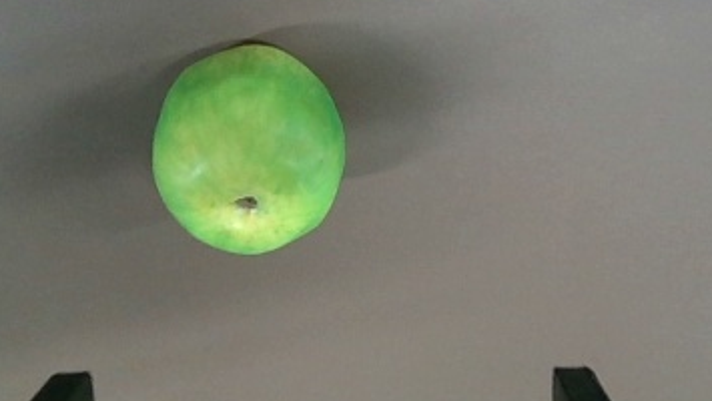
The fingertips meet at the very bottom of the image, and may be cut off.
### The apple at x=247, y=143, left of the hand or right of it?
left

### Teleop check — nudging the hand 30 centimeters forward, would it still be short of the apple at x=247, y=143? True or false?
false

### up or down in the cam view to aim at the apple at x=247, y=143
up

